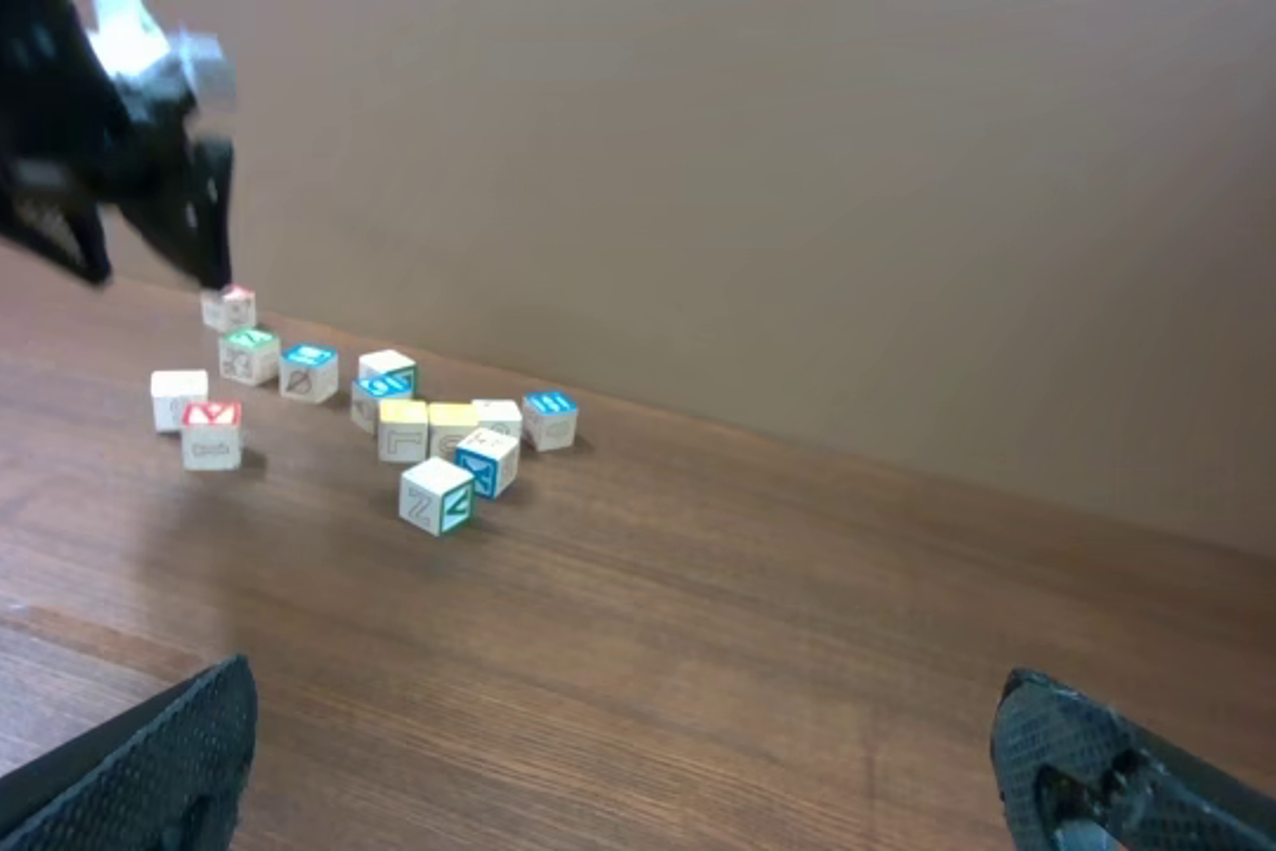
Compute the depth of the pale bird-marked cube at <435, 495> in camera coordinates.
The pale bird-marked cube at <435, 495> sits about 42.0 cm away.
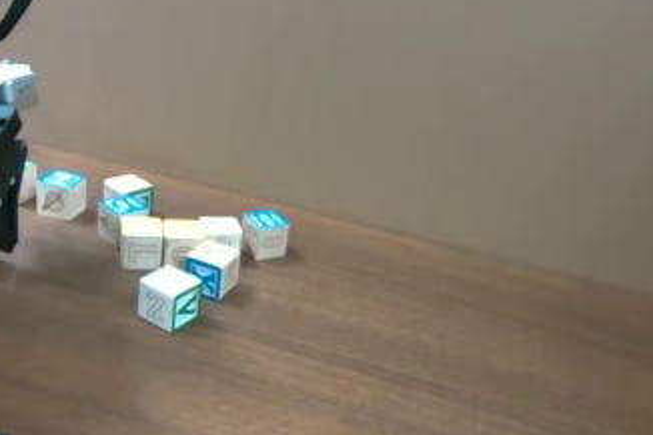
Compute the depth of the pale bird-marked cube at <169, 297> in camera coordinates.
The pale bird-marked cube at <169, 297> sits about 41.9 cm away.
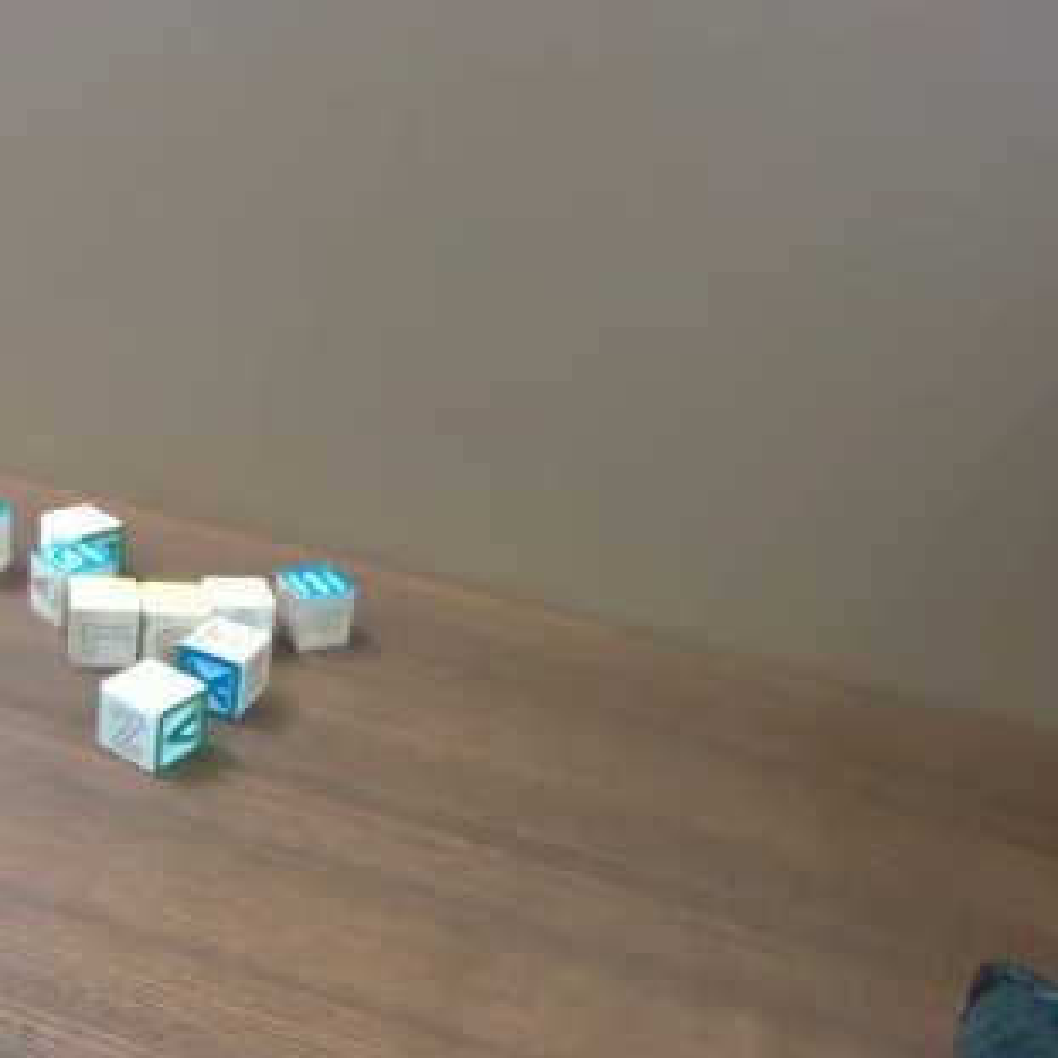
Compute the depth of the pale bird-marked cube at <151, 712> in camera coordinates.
The pale bird-marked cube at <151, 712> sits about 42.0 cm away.
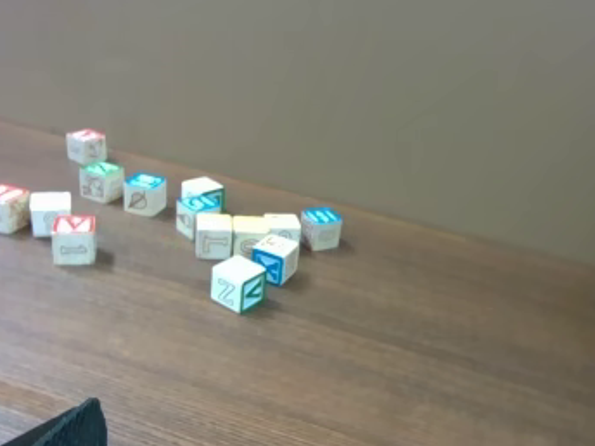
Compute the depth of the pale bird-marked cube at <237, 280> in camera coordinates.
The pale bird-marked cube at <237, 280> sits about 42.1 cm away.
